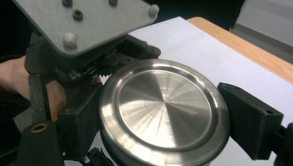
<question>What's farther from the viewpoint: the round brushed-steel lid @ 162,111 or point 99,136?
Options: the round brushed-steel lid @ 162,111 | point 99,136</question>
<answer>point 99,136</answer>
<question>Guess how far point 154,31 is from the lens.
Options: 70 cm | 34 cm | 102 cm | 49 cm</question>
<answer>49 cm</answer>
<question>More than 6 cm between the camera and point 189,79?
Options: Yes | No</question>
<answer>Yes</answer>
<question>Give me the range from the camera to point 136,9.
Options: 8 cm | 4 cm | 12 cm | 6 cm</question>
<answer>8 cm</answer>
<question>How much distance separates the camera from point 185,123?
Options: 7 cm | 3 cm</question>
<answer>7 cm</answer>
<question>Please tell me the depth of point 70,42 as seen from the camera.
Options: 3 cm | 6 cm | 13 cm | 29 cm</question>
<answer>6 cm</answer>
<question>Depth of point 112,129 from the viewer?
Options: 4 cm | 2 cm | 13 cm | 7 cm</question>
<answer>7 cm</answer>
